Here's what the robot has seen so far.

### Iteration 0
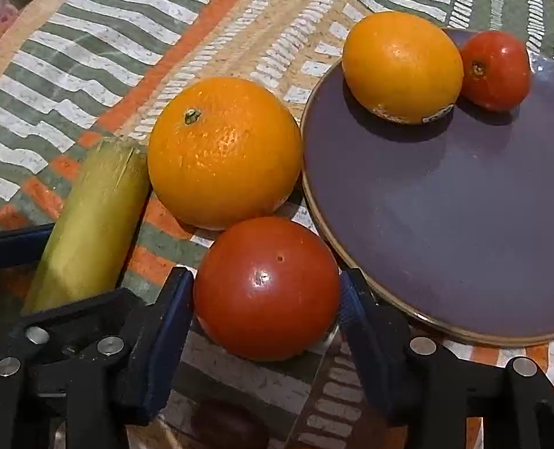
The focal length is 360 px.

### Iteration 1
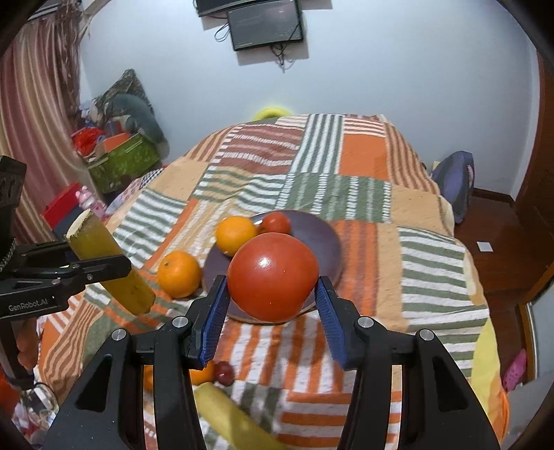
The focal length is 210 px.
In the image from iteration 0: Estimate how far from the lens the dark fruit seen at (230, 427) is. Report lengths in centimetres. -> Seen from the camera, the dark fruit seen at (230, 427) lies at a depth of 10.5 cm.

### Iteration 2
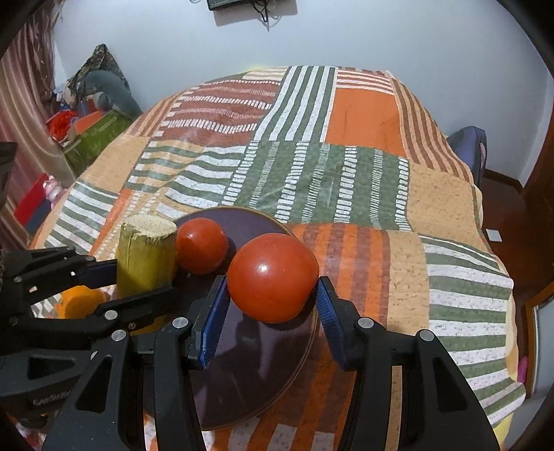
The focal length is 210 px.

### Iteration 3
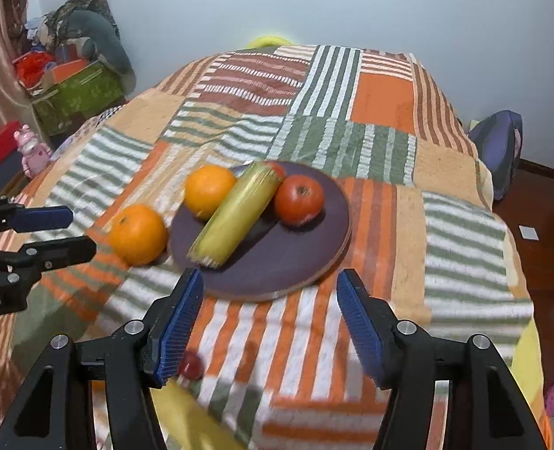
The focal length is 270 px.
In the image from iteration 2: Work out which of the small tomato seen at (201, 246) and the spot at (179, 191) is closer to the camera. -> Comparing the small tomato seen at (201, 246) with the spot at (179, 191), the nearer to the camera is the small tomato seen at (201, 246).
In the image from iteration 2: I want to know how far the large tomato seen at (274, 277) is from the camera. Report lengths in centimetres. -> The large tomato seen at (274, 277) sits 9.8 cm from the camera.
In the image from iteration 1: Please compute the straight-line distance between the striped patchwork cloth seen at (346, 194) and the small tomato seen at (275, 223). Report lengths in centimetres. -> Measured point to point, the striped patchwork cloth seen at (346, 194) and the small tomato seen at (275, 223) are 17.6 cm apart.
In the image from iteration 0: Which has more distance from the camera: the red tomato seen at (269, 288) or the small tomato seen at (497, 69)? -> Checking the small tomato seen at (497, 69) against the red tomato seen at (269, 288), the farther from the camera turns out to be the small tomato.
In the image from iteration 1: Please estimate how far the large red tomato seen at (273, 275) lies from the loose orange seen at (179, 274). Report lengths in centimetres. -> The real-world distance between the large red tomato seen at (273, 275) and the loose orange seen at (179, 274) is approximately 19.7 cm.
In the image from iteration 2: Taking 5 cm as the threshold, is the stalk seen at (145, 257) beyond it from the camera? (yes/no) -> Yes
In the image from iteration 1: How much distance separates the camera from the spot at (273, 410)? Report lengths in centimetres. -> The spot at (273, 410) is at a depth of 14.5 cm.
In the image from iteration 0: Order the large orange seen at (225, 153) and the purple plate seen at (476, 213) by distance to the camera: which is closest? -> For the large orange seen at (225, 153) versus the purple plate seen at (476, 213), closer to the camera is the large orange.
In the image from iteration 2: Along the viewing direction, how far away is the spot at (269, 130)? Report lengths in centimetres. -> The spot at (269, 130) sits 29.2 cm from the camera.
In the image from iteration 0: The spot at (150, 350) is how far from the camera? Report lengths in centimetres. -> The scene depth at the spot at (150, 350) is 7.6 cm.
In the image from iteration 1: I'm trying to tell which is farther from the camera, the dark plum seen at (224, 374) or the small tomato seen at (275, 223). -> Given the dark plum seen at (224, 374) and the small tomato seen at (275, 223), the farther one from the lens is the small tomato.
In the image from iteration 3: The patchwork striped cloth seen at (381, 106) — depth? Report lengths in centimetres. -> The patchwork striped cloth seen at (381, 106) has a depth from the camera of 41.6 cm.
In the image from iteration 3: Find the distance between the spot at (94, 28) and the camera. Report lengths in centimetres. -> In camera coordinates, the spot at (94, 28) has a depth of 91.4 cm.
